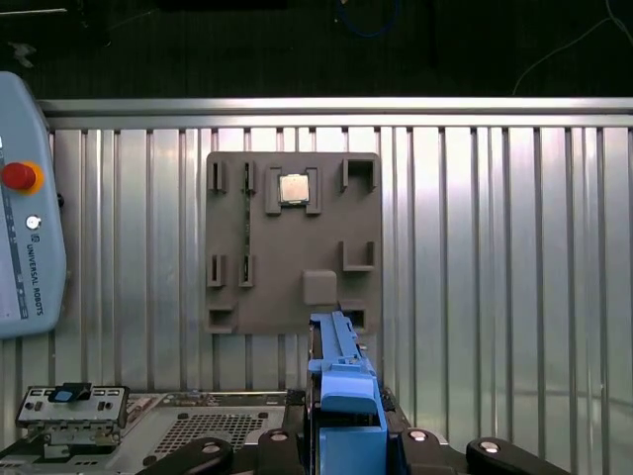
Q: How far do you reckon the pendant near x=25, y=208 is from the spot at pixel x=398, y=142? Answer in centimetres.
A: Around 43.4 cm.
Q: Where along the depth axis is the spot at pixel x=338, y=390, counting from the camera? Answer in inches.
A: That's 4.7 in.
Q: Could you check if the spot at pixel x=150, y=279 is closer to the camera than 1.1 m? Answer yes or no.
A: yes
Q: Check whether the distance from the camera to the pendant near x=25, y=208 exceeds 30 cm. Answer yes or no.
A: yes
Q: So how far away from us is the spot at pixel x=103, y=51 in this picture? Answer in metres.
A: The spot at pixel x=103, y=51 sits about 1.289 m away.
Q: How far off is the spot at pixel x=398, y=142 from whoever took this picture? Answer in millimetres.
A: The spot at pixel x=398, y=142 sits about 479 mm away.
